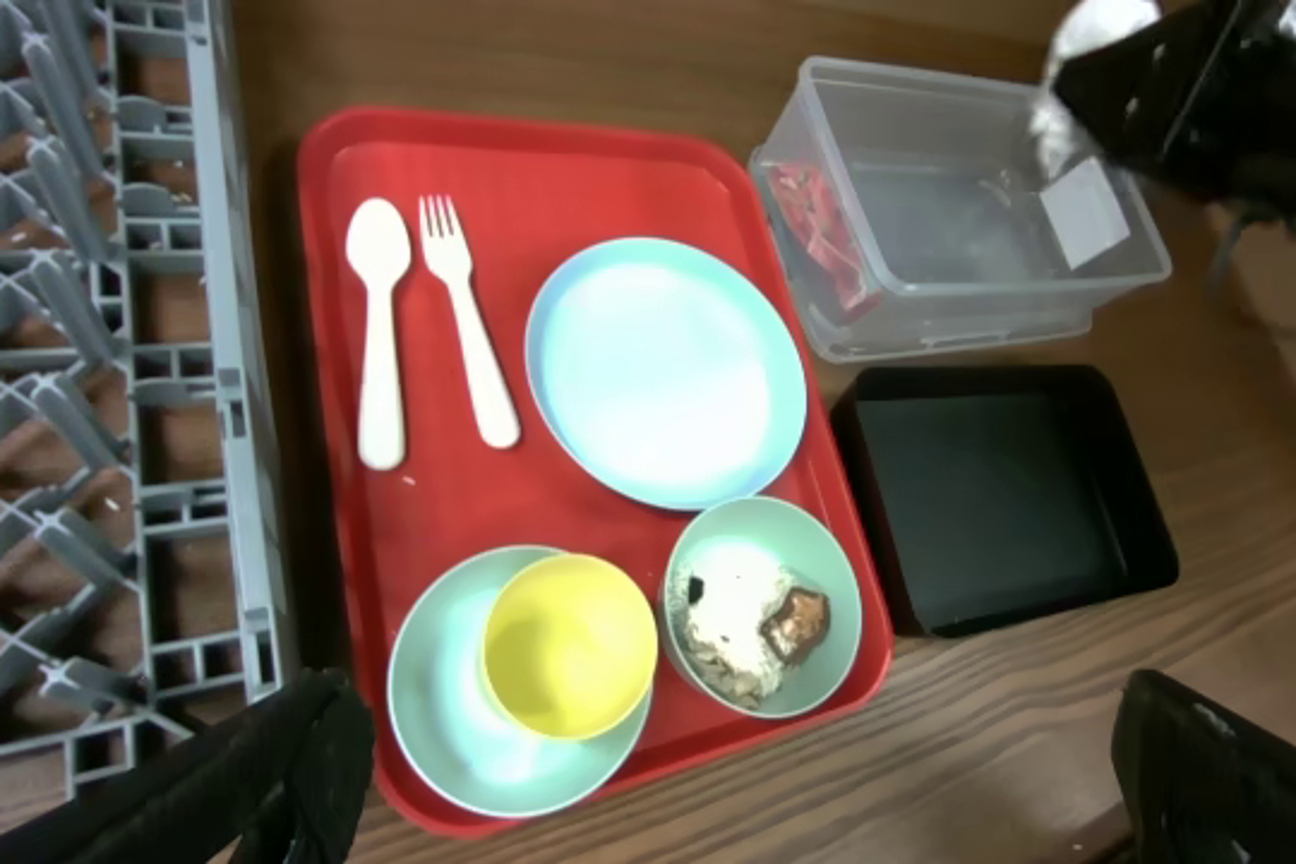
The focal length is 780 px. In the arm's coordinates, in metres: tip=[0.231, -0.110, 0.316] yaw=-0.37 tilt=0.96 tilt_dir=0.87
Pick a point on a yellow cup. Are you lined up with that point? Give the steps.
Yellow cup: pixel (567, 651)
Going straight down, the gripper lands at: (456, 763)
Gap right in the image ≈ 0.035 m
Gap up in the image ≈ 0.046 m
Image right, in the arm's axes = (cos(yaw), sin(yaw)) = (cos(-0.37), sin(-0.37)) = (0.932, -0.362)
Image up, in the arm's axes = (-sin(yaw), cos(yaw)) = (0.362, 0.932)
Move = gap right × image right + gap up × image up = 0.035 × (0.932, -0.362) + 0.046 × (0.362, 0.932) = (0.049, 0.030) m
New position = tip + move = (0.231, -0.110) + (0.049, 0.030) = (0.280, -0.080) m
Distance to move = √(0.049² + 0.030²) = 0.057 m
Lined up (within 0.02 m)? 0.057 ≥ 0.02, so no
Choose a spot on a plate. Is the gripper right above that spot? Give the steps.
Plate: pixel (663, 358)
Going straight down, the gripper lands at: (456, 763)
Gap right in the image ≈ 0.093 m
Gap up in the image ≈ 0.243 m
Image right, in the arm's axes = (cos(yaw), sin(yaw)) = (cos(-0.37), sin(-0.37)) = (0.932, -0.362)
Image up, in the arm's axes = (-sin(yaw), cos(yaw)) = (0.362, 0.932)
Move = gap right × image right + gap up × image up = 0.093 × (0.932, -0.362) + 0.243 × (0.362, 0.932) = (0.175, 0.193) m
New position = tip + move = (0.231, -0.110) + (0.175, 0.193) = (0.406, 0.083) m
Distance to move = √(0.175² + 0.193²) = 0.261 m
Lined up (within 0.02 m)? 0.261 ≥ 0.02, so no
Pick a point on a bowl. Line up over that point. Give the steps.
Bowl: pixel (754, 531)
Going straight down, the gripper lands at: (456, 763)
Gap right in the image ≈ 0.154 m
Gap up in the image ≈ 0.134 m
Image right, in the arm's axes = (cos(yaw), sin(yaw)) = (cos(-0.37), sin(-0.37)) = (0.932, -0.362)
Image up, in the arm's axes = (-sin(yaw), cos(yaw)) = (0.362, 0.932)
Move = gap right × image right + gap up × image up = 0.154 × (0.932, -0.362) + 0.134 × (0.362, 0.932) = (0.192, 0.069) m
New position = tip + move = (0.231, -0.110) + (0.192, 0.069) = (0.423, -0.041) m
Distance to move = √(0.192² + 0.069²) = 0.204 m
Lined up already (within 0.02 m)? 0.204 ≥ 0.02, so no
